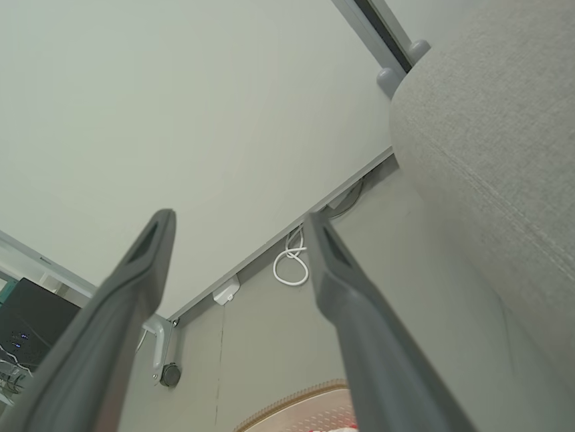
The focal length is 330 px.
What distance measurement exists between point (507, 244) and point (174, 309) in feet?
3.222

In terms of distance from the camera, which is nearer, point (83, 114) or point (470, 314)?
point (470, 314)

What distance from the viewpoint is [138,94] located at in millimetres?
640

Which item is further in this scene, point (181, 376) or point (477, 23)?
point (181, 376)

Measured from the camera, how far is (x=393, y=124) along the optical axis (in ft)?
1.393

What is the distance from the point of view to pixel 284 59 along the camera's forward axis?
0.652m

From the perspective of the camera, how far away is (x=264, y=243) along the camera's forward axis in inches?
36.14

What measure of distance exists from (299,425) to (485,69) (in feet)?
1.689

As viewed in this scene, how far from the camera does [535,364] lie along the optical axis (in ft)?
1.517

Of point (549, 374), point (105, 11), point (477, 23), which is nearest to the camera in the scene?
point (477, 23)

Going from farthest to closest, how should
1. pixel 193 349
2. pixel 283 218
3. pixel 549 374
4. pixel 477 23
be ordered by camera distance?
pixel 193 349 → pixel 283 218 → pixel 549 374 → pixel 477 23

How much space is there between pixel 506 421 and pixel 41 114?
37.75 inches

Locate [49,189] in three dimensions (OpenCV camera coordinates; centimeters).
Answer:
(-58.8, -6.4, 72.9)

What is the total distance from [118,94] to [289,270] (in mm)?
608

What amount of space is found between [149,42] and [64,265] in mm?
675

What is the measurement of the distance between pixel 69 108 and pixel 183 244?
43.5 centimetres

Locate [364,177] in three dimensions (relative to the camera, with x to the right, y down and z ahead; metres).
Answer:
(0.207, -0.105, 0.923)

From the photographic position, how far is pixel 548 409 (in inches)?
16.79

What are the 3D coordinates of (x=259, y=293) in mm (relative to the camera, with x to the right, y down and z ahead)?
(-84, 220, 943)

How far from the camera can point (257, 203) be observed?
841 mm

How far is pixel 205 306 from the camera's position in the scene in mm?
1092

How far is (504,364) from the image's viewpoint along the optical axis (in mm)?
484
